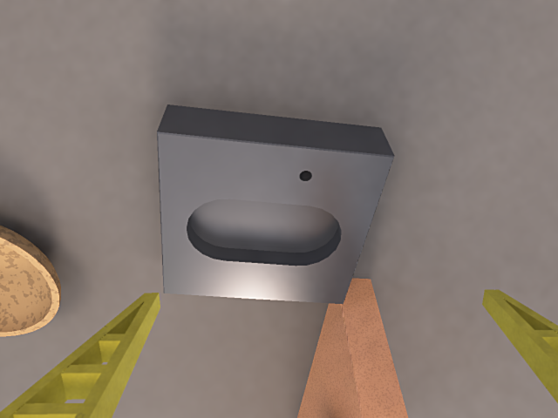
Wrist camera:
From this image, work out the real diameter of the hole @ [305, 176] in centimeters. 0.5
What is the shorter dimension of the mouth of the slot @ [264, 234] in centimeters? 3.7
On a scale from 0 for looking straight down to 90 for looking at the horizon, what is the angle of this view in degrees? 38
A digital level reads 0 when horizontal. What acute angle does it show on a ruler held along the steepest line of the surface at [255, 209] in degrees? 0
